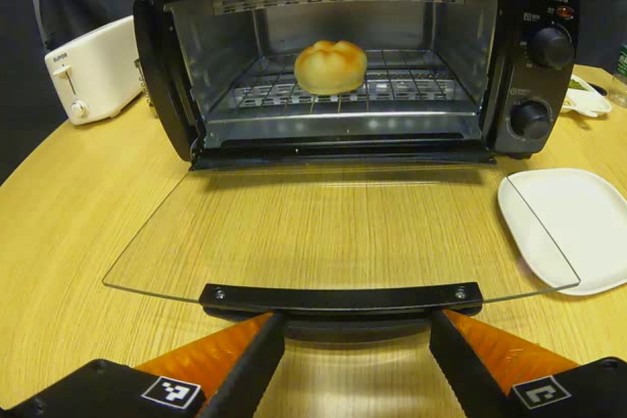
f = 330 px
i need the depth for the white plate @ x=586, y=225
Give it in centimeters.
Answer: Around 21.3 cm.
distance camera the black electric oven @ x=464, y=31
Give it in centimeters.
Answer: 26.3 cm.
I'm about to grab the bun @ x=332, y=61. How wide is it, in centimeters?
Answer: Around 6.4 cm, I'd say.
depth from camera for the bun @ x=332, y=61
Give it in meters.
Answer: Approximately 0.264 m.
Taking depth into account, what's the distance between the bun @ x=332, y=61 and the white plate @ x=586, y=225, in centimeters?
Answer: Best guess: 26.2 cm.
